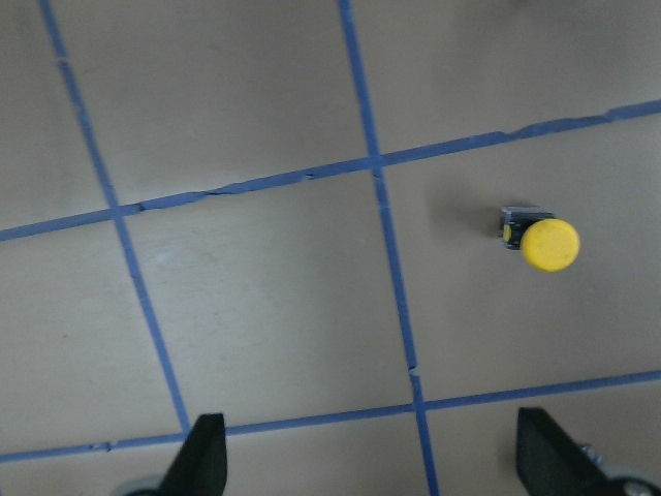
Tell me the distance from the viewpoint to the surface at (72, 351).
About 48.2 cm from the camera.
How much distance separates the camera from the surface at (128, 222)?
Estimated at 43.9 cm.
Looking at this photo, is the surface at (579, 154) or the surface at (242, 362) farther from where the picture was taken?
I'd go with the surface at (242, 362).
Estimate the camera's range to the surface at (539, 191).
About 40.2 cm from the camera.
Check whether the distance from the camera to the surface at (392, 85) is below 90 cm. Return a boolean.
True
